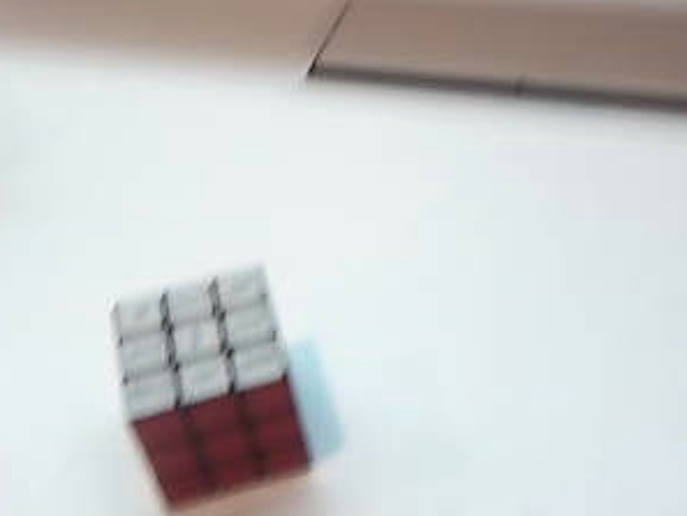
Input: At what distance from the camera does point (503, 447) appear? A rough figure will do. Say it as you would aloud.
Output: thirty-nine centimetres
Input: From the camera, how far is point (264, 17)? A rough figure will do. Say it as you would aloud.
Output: sixty-four centimetres
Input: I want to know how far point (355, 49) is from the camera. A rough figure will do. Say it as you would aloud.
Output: sixty centimetres
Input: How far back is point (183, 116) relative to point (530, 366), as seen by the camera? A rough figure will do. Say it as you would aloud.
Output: fifteen centimetres
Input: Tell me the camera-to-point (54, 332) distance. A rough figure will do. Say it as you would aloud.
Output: forty-seven centimetres
